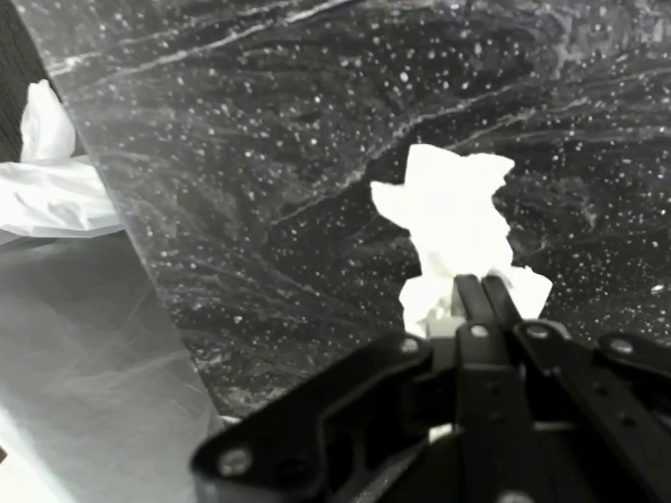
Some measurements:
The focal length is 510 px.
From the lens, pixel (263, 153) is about 17.6 centimeters away.
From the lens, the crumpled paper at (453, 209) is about 17.2 centimeters away.
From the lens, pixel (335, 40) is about 15.3 centimeters away.
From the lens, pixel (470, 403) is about 9.1 centimeters away.
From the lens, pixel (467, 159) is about 16.4 centimeters away.
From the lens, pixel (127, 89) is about 17.2 centimeters away.
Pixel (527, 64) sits 14.7 centimeters from the camera.
